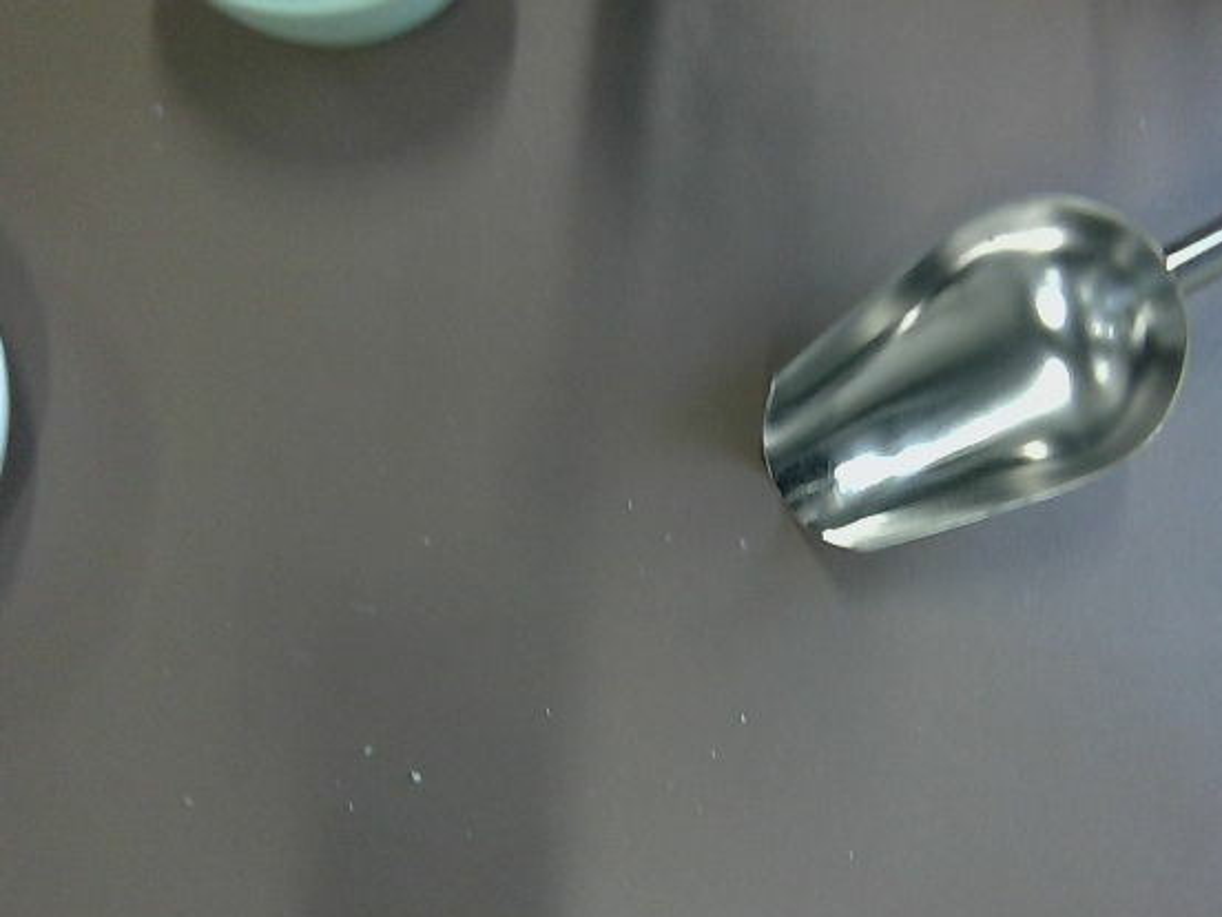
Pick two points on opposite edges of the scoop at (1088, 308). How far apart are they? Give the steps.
Physical size ≈ 8.9 cm
Edges: (1010, 204), (1166, 412)
Size in the image = √((1166 - 1010)² + (412 - 204)²) = 260 px
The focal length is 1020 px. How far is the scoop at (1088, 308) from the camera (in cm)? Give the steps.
Distance = focal length · physical size / size in the image = 1020 · 8.9 / 260 = 34.9 cm
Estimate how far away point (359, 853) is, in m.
0.360
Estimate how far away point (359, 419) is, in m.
0.375
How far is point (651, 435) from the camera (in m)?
0.379
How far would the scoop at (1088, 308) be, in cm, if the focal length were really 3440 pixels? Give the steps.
Distance = focal length · physical size / size in the image = 3440 · 8.9 / 260 = 117.8 cm
